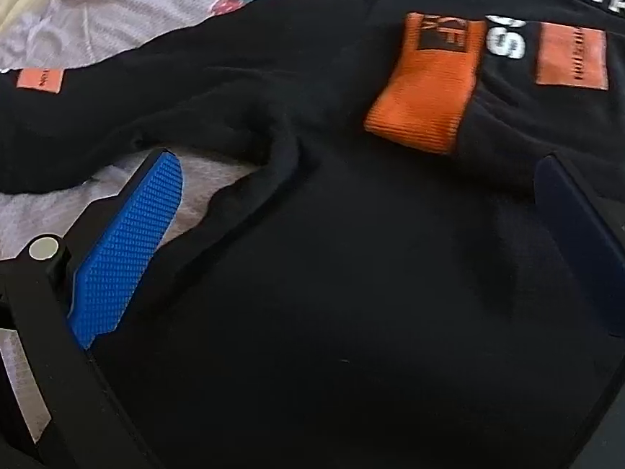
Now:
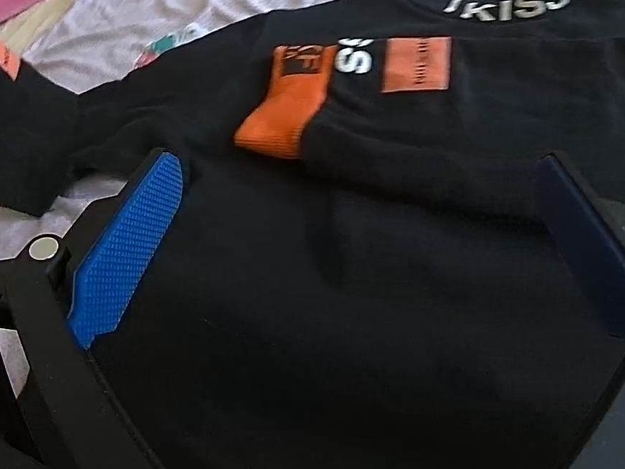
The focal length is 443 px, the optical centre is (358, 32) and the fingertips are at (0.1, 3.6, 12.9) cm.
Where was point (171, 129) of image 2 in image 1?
[273, 100]
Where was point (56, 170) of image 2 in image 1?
[113, 137]
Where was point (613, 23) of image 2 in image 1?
out of view
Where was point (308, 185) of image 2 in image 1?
[455, 186]
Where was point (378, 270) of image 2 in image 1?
[546, 292]
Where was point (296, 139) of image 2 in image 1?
[452, 131]
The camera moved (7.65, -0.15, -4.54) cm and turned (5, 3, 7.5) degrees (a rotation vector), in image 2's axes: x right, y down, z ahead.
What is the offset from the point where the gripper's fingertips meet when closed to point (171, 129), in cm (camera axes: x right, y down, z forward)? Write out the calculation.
Same point in image 1: (273, 100)
Lens distortion: too large to triangulate
Depth ≈ 27.3 cm
Right of the camera ≈ -12.6 cm
Down from the camera ≈ 6.5 cm
From the fingertips = (right, down, depth) - fingertips = (-12.6, 6.5, 27.3) - (0.1, 3.6, 12.9) = (-12.7, 2.9, 14.4) cm
Between the fingers? no
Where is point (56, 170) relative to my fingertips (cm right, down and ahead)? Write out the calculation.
Same point in image 1: (113, 137)
Lens distortion: too large to triangulate
Depth ≈ 25.8 cm
Right of the camera ≈ -22.2 cm
Down from the camera ≈ 10.1 cm
From the fingertips = (right, down, depth) - fingertips = (-22.2, 10.1, 25.8) - (0.1, 3.6, 12.9) = (-22.3, 6.5, 12.9) cm
Between the fingers? no
